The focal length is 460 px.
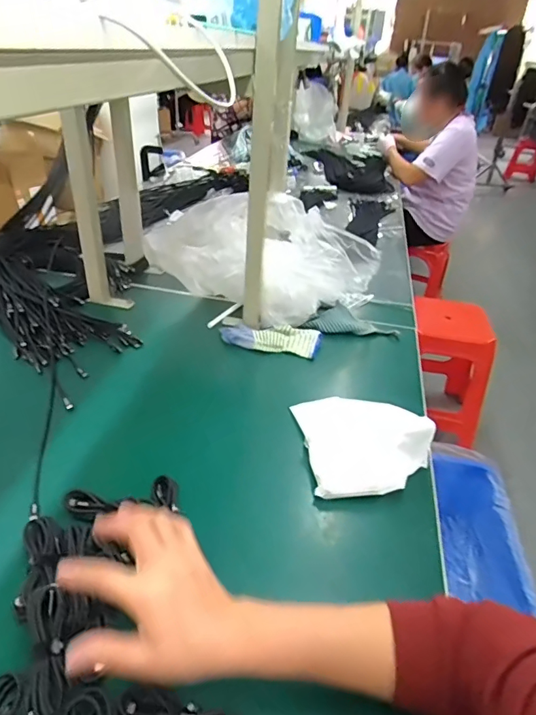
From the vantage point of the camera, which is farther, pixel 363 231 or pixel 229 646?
pixel 363 231

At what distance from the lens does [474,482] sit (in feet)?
4.467

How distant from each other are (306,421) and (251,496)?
136 mm

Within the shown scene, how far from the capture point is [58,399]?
710 millimetres

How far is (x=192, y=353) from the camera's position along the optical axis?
2.755 ft

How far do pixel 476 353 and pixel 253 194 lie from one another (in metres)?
1.164

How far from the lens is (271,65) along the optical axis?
0.660m

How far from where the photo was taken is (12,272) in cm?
96.1

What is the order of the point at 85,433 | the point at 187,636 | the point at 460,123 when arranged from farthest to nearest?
the point at 460,123
the point at 85,433
the point at 187,636

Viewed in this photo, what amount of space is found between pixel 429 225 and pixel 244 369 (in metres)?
1.742

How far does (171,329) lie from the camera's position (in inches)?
35.29

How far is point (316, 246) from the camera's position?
34.04 inches

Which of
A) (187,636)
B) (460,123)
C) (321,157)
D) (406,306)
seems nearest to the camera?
(187,636)

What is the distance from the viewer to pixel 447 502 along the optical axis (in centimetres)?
145.5

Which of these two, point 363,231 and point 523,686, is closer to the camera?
point 523,686

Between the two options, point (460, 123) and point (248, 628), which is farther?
point (460, 123)

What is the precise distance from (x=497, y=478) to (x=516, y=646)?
3.671ft

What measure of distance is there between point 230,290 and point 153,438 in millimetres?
343

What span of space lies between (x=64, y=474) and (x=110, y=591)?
0.946ft

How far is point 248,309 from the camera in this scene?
90.0 cm

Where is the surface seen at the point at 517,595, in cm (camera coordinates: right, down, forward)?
(59.6, 56.9, 109.2)

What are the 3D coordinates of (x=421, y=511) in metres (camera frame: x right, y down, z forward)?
(0.195, 0.195, 0.579)

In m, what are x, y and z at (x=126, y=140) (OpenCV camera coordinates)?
(-0.300, -0.461, 0.968)
